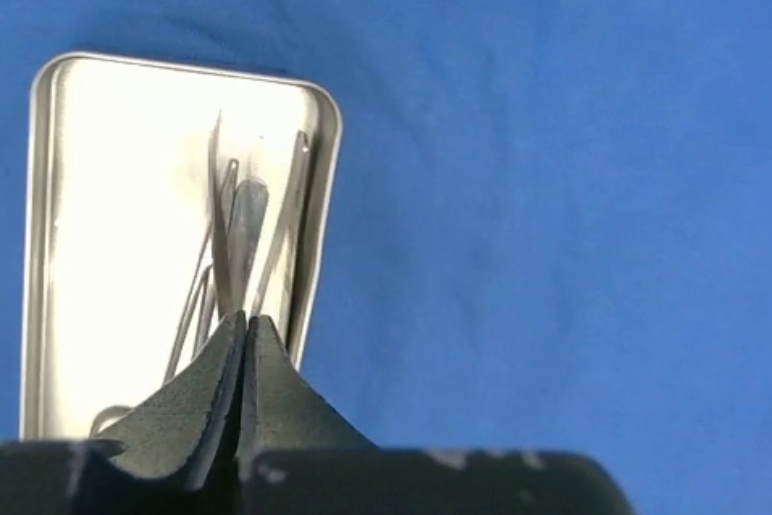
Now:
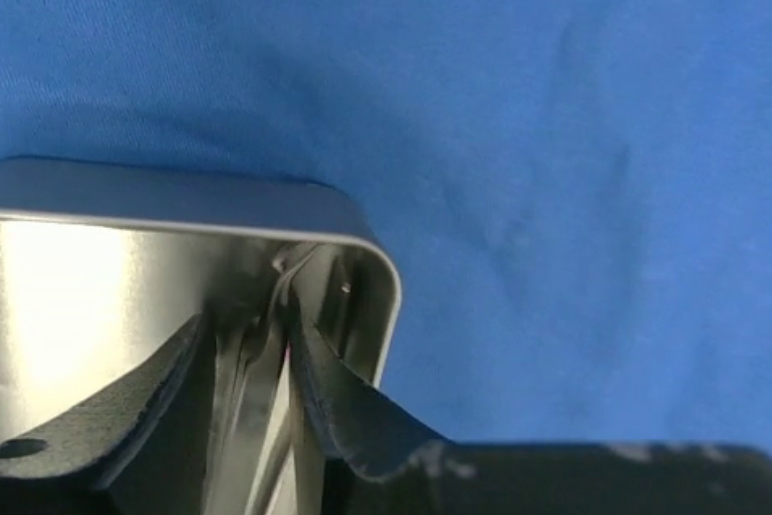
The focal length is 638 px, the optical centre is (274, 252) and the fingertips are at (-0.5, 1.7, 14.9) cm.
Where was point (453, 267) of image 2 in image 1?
[381, 137]
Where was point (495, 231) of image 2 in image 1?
[408, 110]
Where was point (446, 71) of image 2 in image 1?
out of view
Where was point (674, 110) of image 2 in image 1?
[520, 26]
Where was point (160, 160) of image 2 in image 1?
[185, 53]
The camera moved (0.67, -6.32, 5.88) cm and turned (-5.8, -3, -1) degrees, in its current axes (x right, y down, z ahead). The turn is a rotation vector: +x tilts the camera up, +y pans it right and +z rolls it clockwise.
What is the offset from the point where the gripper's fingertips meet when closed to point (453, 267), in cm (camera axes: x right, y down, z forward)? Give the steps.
Match in image 1: (381, 137)
Lens distortion: small
With the camera's turn undone = (381, 137) rotated by (5.8, 3, 1) degrees = (421, 70)
Parallax in y = 70 − 267 = -197 px
Pixels from centre = 70 − 252 = -182 px
Depth = (focal length × move down − pixels from centre × move ahead) / parallax = (638 × (-6.32) − (-182) × 5.88) / (-197) = (-4032.16 − (-1070.16)) / (-197) = -2962 / (-197) = 15.0 cm
Right of the camera = (x − centre x) × depth / focal length = (453 − 274) × 15.0 / 638 = 4.2 cm
Down from the camera = (y − centre y) × depth / focal length = (267 − 252) × 15.0 / 638 = 0.4 cm
From the fingertips = (right, down, depth) − fingertips = (4.2, 0.4, 15.0) − (-0.5, 1.7, 14.9) = (4.7, -1.3, 0.1) cm
Is that point where the fingertips would close? maybe
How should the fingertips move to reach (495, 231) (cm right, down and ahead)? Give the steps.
Match in image 1: (408, 110)
Lens distortion: small
With the camera's turn undone = (408, 110) rotated by (5.8, 3, 1) degrees = (451, 41)
Parallax in y = 41 − 231 = -190 px
Pixels from centre = 41 − 252 = -211 px
Depth = (focal length × move down − pixels from centre × move ahead) / parallax = (638 × (-6.32) − (-211) × 5.88) / (-190) = (-4032.16 − (-1240.68)) / (-190) = -2791.48 / (-190) = 14.7 cm
Right of the camera = (x − centre x) × depth / focal length = (495 − 274) × 14.7 / 638 = 5.1 cm
Down from the camera = (y − centre y) × depth / focal length = (231 − 252) × 14.7 / 638 = -0.5 cm
From the fingertips = (right, down, depth) − fingertips = (5.1, -0.5, 14.7) − (-0.5, 1.7, 14.9) = (5.6, -2.2, -0.2) cm
Is that point where the fingertips would close? no
